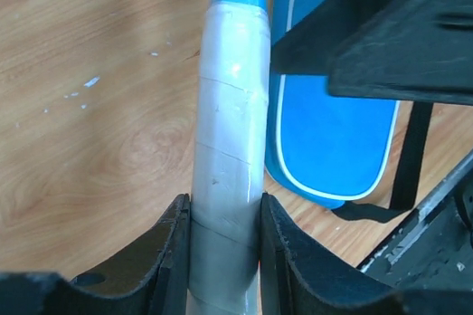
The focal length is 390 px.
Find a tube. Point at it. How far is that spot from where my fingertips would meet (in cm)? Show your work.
Where the fingertips would meet: pixel (226, 202), depth ≈ 14.9 cm
Tube: pixel (231, 113), depth ≈ 13.2 cm
Forward = object depth - fingertip depth = 13.2 - 14.9 = -1.7 cm
Right of the fingertips ≈ 0.2 cm
Down from the fingertips ≈ -3.2 cm
Distance = √(forward² + right² + down²) = √((-1.7)² + 0.2² + (-3.2)²) = 3.6 cm
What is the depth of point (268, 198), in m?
0.138
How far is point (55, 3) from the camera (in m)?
0.192
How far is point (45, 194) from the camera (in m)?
0.194
